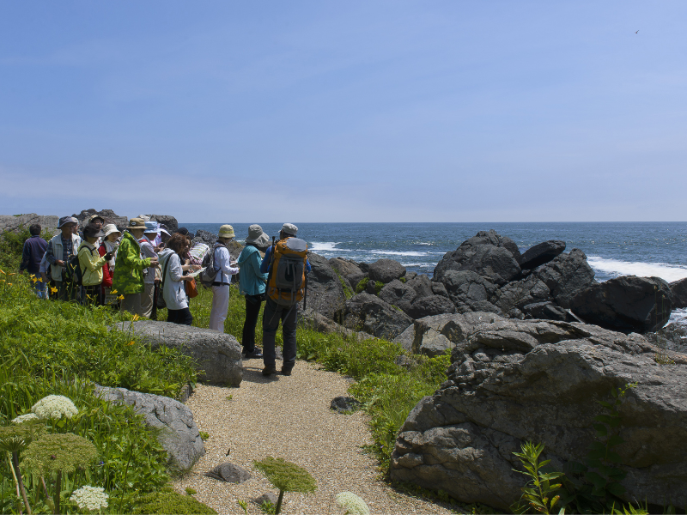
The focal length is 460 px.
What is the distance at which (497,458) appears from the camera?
3.83 metres

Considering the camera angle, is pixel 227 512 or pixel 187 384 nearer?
pixel 227 512

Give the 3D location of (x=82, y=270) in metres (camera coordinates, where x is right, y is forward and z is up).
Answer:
(-3.83, 6.64, -0.20)

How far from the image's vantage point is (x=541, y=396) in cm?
389

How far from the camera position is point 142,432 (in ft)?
10.9

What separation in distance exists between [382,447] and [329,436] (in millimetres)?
649

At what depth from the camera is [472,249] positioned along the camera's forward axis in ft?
95.6

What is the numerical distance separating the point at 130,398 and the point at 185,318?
134 inches

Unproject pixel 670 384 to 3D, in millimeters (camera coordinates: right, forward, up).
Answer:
(2447, 3531, -957)

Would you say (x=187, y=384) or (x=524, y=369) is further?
(x=187, y=384)

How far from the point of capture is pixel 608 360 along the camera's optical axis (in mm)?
3694

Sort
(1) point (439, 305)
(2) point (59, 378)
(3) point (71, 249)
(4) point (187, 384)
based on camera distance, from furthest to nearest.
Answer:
(1) point (439, 305)
(3) point (71, 249)
(4) point (187, 384)
(2) point (59, 378)

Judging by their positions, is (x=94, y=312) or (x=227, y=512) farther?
(x=94, y=312)

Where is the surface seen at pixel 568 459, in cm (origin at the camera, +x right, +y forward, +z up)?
(178, 371, -161)

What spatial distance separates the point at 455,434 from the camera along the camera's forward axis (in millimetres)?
4031

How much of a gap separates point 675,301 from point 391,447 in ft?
79.4

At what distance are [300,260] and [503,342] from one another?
3174 millimetres

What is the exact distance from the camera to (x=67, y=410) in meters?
2.20

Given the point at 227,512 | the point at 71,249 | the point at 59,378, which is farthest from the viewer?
the point at 71,249

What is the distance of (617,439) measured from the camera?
3.42m

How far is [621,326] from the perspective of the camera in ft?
59.6

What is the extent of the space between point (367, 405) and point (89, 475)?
11.3 ft

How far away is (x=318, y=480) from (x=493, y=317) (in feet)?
22.6
